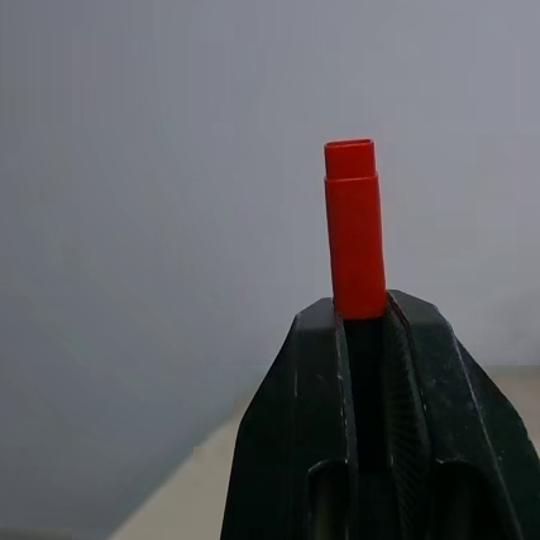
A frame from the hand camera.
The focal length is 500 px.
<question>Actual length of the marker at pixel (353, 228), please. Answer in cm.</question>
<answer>I make the marker at pixel (353, 228) about 3.2 cm.</answer>
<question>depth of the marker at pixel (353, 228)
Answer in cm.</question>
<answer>Close to 8.8 cm.</answer>
